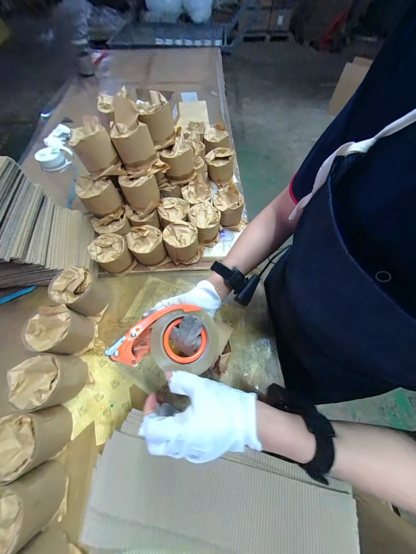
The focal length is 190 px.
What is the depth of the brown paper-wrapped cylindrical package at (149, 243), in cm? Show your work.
Endpoints: (147, 224), (147, 266)
Physical span ~ 12.2 cm
Span in the image = 266 - 224 = 42 px
Depth = focal length * physical span / span in the image = 190 * 12.2 / 42 = 55.2 cm
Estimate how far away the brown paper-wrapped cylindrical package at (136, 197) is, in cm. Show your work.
Endpoints: (122, 192), (159, 192)
Physical span ~ 10.4 cm
Span in the image = 159 - 122 = 37 px
Depth = focal length * physical span / span in the image = 190 * 10.4 / 37 = 53.4 cm
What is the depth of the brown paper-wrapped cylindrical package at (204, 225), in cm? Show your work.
Endpoints: (206, 200), (206, 245)
Physical span ~ 13.9 cm
Span in the image = 245 - 200 = 45 px
Depth = focal length * physical span / span in the image = 190 * 13.9 / 45 = 58.7 cm
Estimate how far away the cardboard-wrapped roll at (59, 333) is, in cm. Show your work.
Endpoints: (23, 327), (97, 334)
Physical span ~ 17.0 cm
Span in the image = sqrt((97 - 23)**2 + (334 - 327)**2) = 74 px
Depth = focal length * physical span / span in the image = 190 * 17.0 / 74 = 43.6 cm
